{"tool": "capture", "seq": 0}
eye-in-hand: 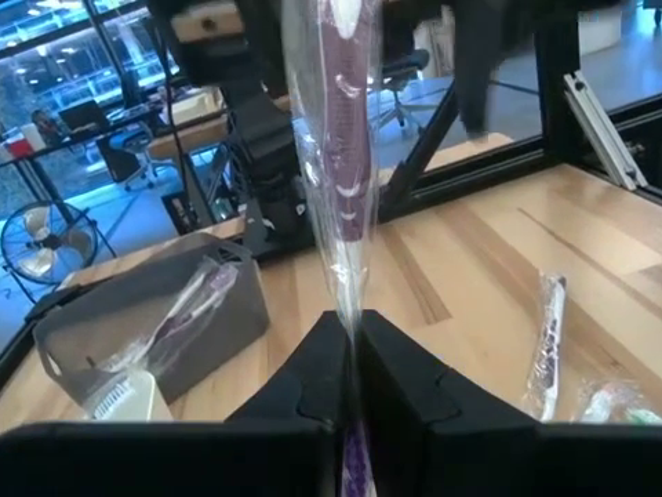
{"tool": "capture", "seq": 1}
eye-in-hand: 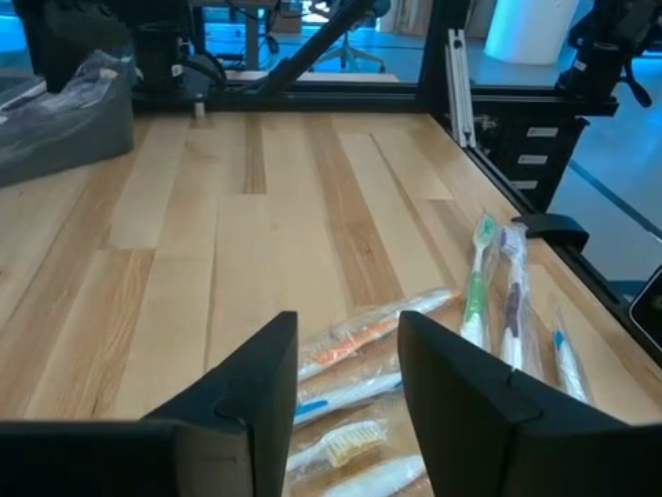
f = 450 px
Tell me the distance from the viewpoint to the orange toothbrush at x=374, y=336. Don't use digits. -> twenty-eight centimetres
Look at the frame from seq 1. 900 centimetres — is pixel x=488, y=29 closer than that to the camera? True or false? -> true
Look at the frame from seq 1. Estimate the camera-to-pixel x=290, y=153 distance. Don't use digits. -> forty-nine centimetres
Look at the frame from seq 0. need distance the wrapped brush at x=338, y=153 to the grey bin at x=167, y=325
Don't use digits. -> thirty-six centimetres
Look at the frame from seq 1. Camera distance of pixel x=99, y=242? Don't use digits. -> thirty-four centimetres
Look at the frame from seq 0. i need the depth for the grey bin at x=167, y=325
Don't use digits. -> forty-one centimetres
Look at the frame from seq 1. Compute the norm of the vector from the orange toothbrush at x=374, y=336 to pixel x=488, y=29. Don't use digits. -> four hundred thirty-one centimetres
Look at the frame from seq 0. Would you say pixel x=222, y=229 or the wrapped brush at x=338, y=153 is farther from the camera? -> pixel x=222, y=229
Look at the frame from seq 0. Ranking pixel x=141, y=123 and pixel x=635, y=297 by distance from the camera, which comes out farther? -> pixel x=141, y=123
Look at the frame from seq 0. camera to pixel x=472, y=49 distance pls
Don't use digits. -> fourteen centimetres
